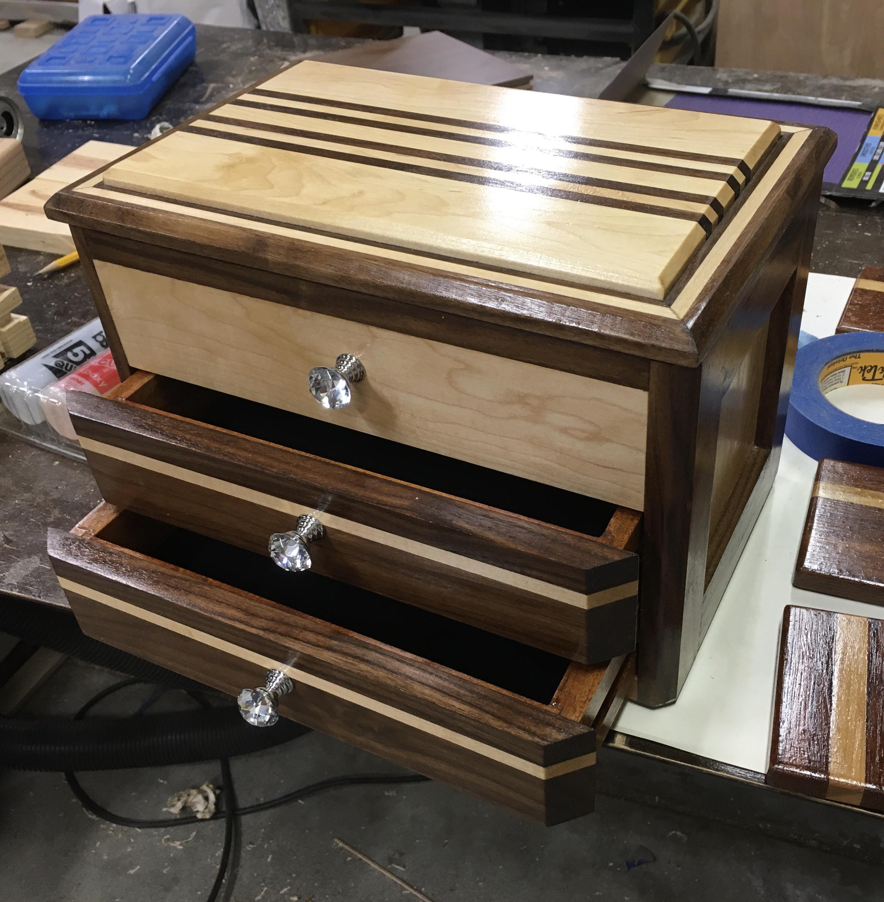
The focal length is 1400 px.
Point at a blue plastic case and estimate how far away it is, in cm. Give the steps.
Location: (110, 68)
Opposite edges: (23, 97), (195, 37)
Size in pixels = √((195 - 23)² + (97 - 37)²) = 182 px
True size ≈ 19.1 cm
Depth = focal length × true size / size in pixels = 1400 × 19.1 / 182 = 146.9 cm
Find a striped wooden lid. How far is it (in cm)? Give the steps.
Location: (460, 174)
Opposite edges: (108, 169), (731, 196)
Size in pixels = √((731 - 108)² + (196 - 169)²) = 624 px
True size ≈ 35.9 cm
Depth = focal length × true size / size in pixels = 1400 × 35.9 / 624 = 80.5 cm
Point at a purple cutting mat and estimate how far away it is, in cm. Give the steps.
Location: (794, 113)
Opposite edges: (677, 94), (861, 139)
Size in pixels = √((861 - 677)² + (139 - 94)²) = 189 px
True size ≈ 18.2 cm
Depth = focal length × true size / size in pixels = 1400 × 18.2 / 189 = 134.8 cm
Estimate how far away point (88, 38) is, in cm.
151.5
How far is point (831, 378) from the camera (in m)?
0.986
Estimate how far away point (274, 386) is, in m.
0.846
